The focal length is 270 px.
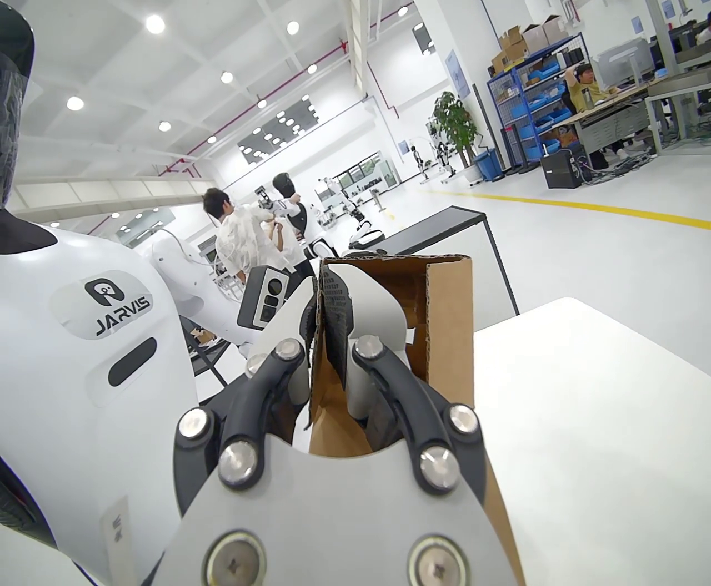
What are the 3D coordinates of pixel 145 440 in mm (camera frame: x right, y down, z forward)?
(-212, 167, 281)

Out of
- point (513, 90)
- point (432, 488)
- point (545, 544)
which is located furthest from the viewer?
point (513, 90)

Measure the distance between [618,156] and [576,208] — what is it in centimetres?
129.7

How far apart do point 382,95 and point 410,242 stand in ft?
20.53

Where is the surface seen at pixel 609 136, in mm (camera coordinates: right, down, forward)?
(3108, -1734, 2800)

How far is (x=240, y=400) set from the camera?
71mm

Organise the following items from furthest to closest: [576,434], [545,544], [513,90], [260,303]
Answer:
[513,90] > [576,434] > [545,544] > [260,303]

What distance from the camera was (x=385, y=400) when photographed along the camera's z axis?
0.246 ft

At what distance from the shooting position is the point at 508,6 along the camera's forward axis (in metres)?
3.48

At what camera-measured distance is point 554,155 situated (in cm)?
302.0

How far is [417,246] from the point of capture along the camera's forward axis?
1.03 meters

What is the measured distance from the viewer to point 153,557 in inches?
10.96

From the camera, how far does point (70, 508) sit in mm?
218

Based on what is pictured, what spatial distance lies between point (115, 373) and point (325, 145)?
22.470 feet

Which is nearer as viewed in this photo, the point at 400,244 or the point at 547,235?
the point at 400,244

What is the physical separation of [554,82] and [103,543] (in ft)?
18.15

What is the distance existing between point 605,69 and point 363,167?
170.85 inches

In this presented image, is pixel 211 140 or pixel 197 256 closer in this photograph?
pixel 197 256

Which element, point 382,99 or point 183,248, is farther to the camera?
point 382,99

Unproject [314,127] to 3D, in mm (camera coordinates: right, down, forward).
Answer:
(-675, -3661, 6127)

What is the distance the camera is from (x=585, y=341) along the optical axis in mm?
562

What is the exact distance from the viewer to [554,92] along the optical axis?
3502 mm

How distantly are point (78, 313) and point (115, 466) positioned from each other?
15.3cm
